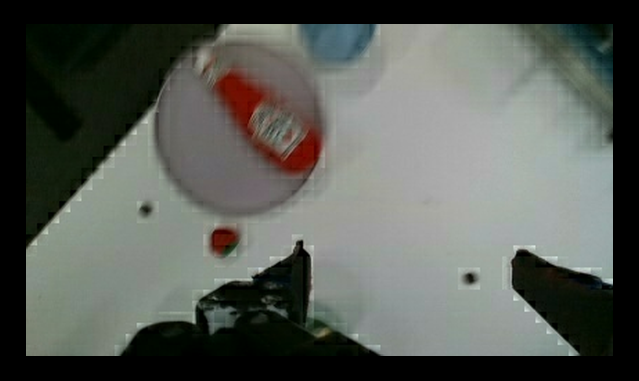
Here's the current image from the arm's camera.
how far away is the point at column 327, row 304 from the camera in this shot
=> 24.0 inches
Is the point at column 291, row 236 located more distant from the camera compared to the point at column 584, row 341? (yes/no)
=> Yes
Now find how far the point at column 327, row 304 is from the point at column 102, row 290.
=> 12.5 inches
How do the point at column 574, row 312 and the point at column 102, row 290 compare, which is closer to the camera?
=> The point at column 574, row 312
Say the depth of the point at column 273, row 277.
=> 5.1 inches
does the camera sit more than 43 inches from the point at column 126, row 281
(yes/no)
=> No
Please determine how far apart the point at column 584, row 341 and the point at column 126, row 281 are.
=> 23.8 inches
